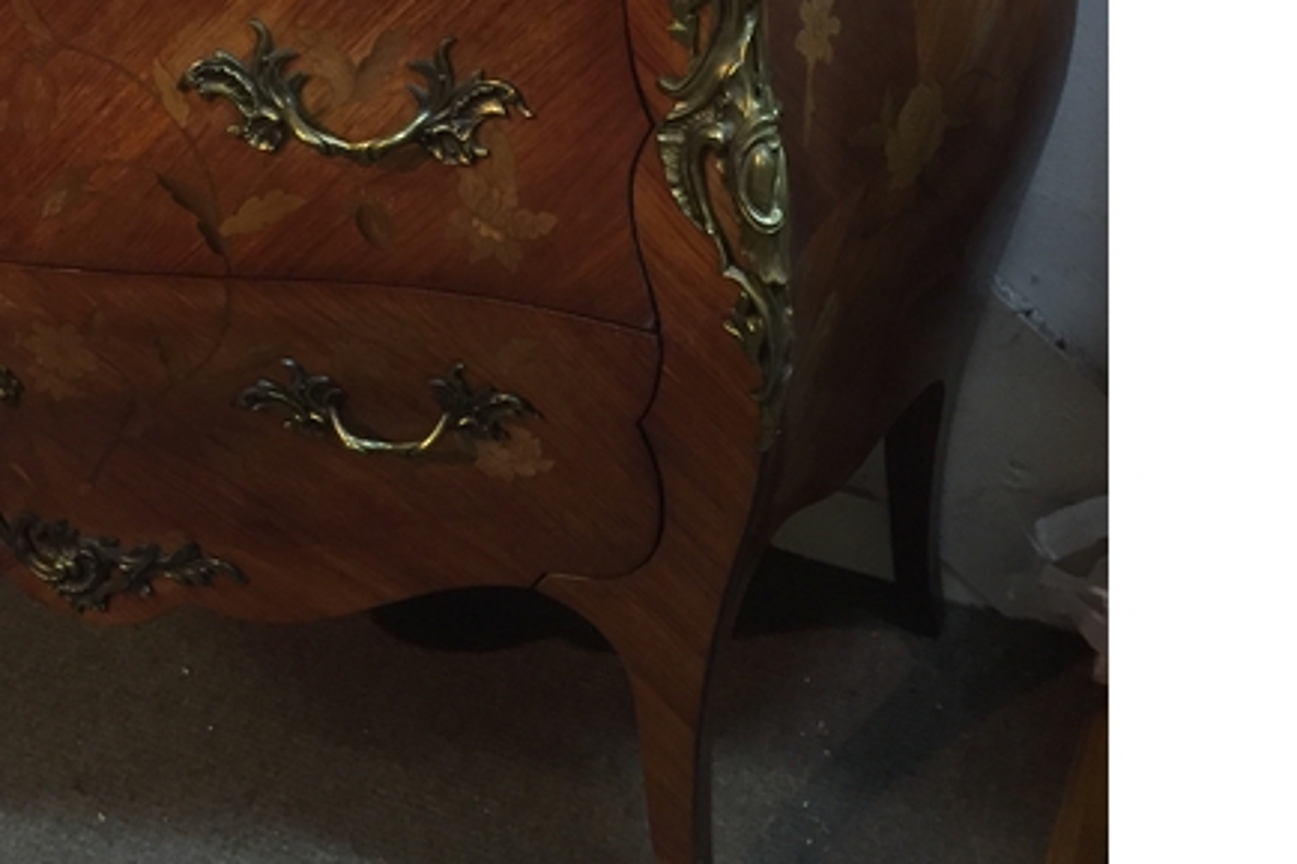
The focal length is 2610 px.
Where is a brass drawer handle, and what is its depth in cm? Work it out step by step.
Pixel: (288, 109)
Edges: (180, 85), (530, 115)
Size in the image = √((530 − 180)² + (115 − 85)²) = 351 px
Actual size ≈ 18.7 cm
Distance from the camera = focal length × actual size ÷ size in the image = 2610 × 18.7 ÷ 351 = 139.1 cm
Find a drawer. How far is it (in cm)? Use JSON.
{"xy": [303, 432], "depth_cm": 151.2}
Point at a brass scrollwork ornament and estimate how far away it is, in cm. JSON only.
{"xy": [733, 124], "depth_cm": 130.3}
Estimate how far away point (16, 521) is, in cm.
163.1
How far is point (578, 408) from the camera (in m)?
1.451
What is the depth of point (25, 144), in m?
1.468
